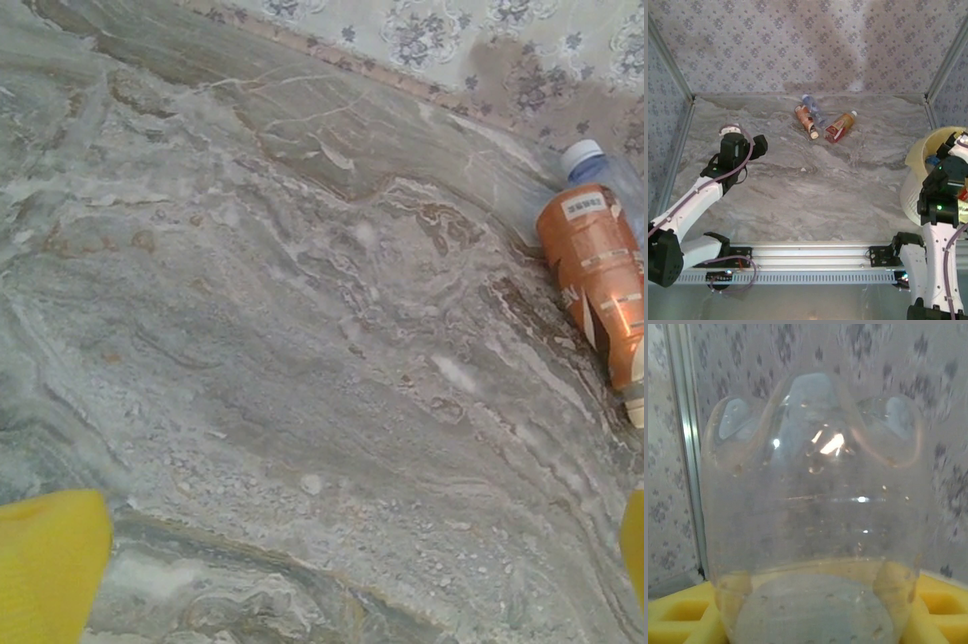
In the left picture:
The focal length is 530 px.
Operator: Give the distance from the end effector fingertips to the orange-labelled bottle at (605, 289). No need to be exact.
Robot: 30 centimeters
Operator: Give the distance from the end effector fingertips to the white cap at (580, 155). No need to be exact.
Robot: 41 centimeters
